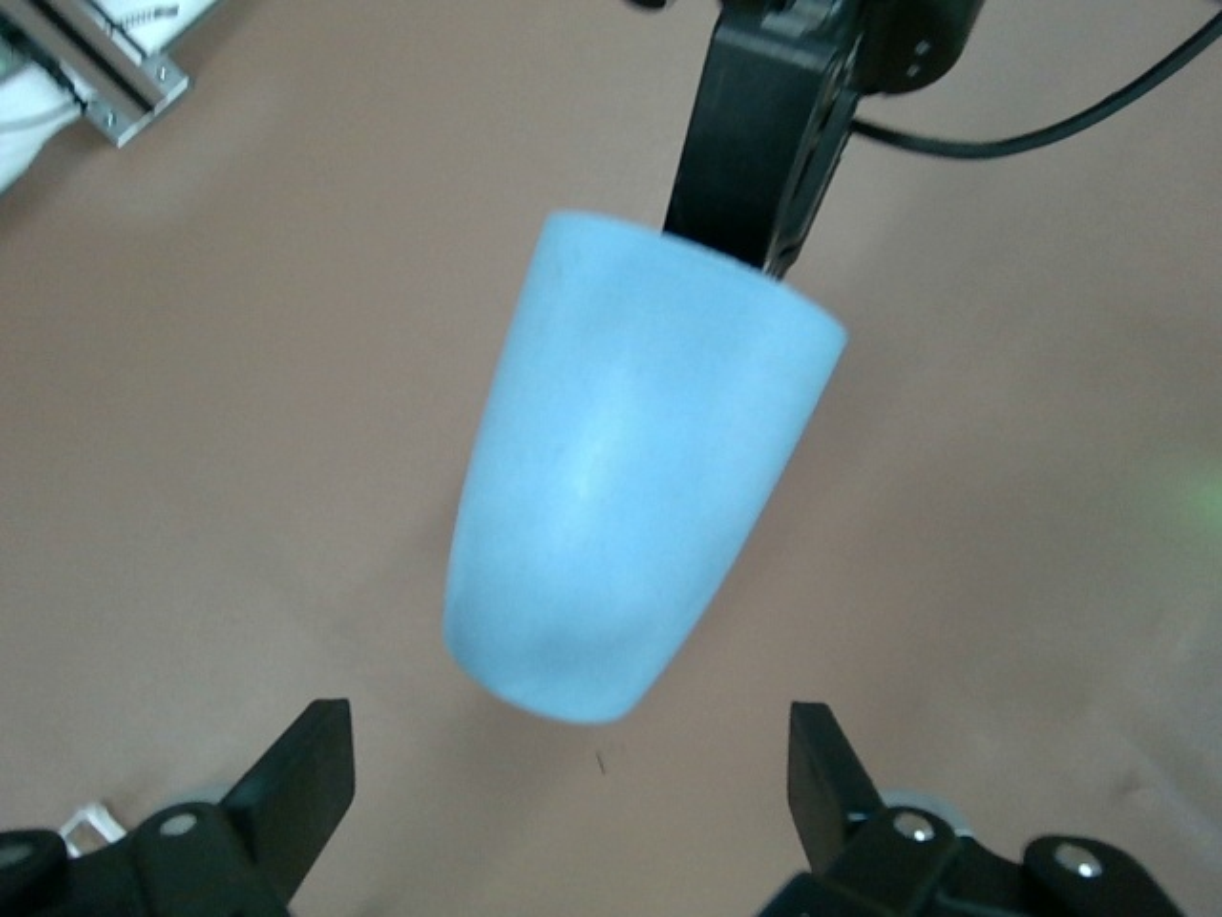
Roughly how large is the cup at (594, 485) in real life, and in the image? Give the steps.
Physical size ≈ 12.7 cm
Endpoints: (492, 690), (711, 251)
Size in pixels = √((711 - 492)² + (690 - 251)²) = 491 px
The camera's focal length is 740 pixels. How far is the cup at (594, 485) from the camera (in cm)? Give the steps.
Distance from the camera = focal length · physical size / size in pixels = 740 · 12.7 / 491 = 19.1 cm
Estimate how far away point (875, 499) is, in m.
0.637
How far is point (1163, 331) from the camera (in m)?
0.665
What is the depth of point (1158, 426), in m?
0.658
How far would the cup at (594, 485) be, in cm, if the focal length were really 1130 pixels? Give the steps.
Distance from the camera = focal length · physical size / size in pixels = 1130 · 12.7 / 491 = 29.2 cm
